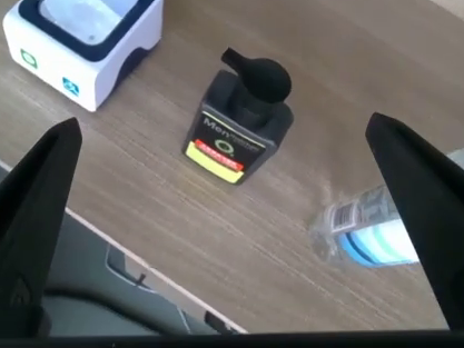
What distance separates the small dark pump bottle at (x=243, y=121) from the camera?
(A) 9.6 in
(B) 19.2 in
A
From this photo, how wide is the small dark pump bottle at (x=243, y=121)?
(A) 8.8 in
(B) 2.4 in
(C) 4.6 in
B
